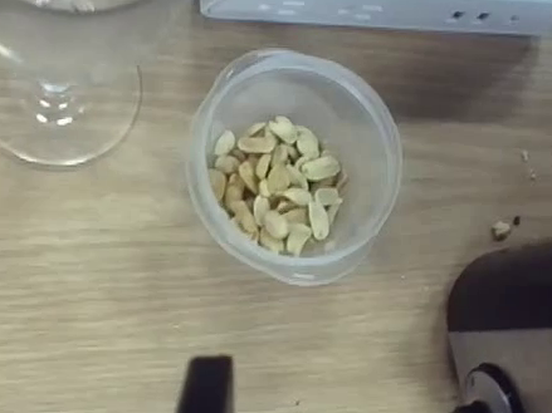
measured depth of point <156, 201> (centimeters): 44.2
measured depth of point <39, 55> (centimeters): 26.5
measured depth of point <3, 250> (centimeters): 42.2
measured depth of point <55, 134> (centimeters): 43.4
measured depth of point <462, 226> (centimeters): 48.2
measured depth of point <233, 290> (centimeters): 44.6
